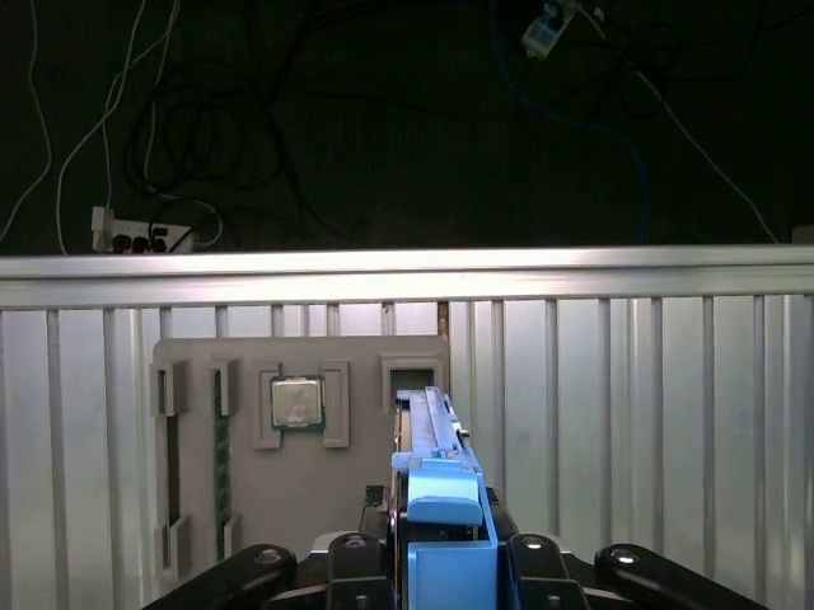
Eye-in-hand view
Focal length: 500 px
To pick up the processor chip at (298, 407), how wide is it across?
~34 millimetres
